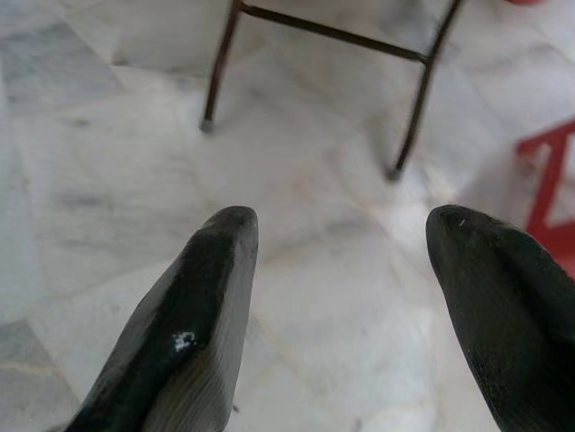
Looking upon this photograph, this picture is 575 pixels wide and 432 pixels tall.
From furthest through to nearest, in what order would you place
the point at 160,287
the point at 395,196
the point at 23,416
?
the point at 395,196, the point at 23,416, the point at 160,287

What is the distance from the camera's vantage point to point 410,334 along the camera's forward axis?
73.8 cm

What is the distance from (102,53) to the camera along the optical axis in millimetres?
804

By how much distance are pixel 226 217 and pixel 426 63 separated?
2.670 ft

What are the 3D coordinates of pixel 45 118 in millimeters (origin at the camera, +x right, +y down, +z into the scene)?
(-522, -210, 782)

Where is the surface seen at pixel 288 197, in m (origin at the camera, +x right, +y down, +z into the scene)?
(0.001, -0.039, 0.796)

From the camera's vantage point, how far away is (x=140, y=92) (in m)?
0.803

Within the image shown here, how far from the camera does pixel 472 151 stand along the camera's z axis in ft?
2.784

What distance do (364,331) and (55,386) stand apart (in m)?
0.566

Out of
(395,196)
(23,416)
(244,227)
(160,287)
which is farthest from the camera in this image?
(395,196)

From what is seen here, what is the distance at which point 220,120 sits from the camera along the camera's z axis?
0.811 metres

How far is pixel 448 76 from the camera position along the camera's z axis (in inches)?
34.12

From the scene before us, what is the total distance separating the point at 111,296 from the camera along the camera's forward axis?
68.2 cm

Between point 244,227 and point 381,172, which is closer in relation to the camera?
point 244,227

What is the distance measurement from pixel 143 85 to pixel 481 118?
78.6cm

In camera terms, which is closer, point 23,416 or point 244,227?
point 244,227

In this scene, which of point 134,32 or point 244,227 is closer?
point 244,227

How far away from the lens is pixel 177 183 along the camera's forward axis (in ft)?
2.578

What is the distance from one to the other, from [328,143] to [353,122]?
0.079 m

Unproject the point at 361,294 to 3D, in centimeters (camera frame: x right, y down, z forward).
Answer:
(15.1, 15.9, 74.4)

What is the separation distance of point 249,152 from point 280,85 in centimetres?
17.4

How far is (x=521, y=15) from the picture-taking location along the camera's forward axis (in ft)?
3.015

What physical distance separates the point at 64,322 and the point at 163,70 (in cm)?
55.3
